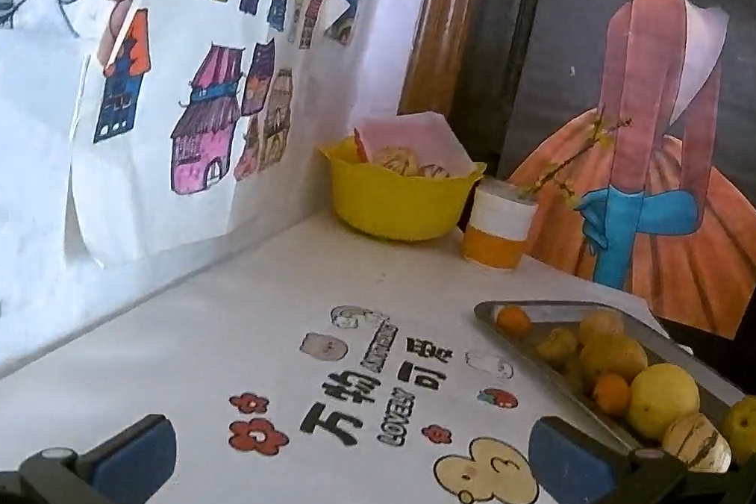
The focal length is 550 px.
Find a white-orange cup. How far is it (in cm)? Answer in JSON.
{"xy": [498, 228], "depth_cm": 66.2}
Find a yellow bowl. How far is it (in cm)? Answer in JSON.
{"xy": [397, 201], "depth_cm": 64.4}
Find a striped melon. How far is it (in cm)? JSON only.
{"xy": [697, 440], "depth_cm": 27.8}
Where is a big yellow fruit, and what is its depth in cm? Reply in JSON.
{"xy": [663, 399], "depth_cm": 32.4}
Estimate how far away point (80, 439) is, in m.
0.227
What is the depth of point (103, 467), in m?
0.095
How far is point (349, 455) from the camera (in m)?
0.276
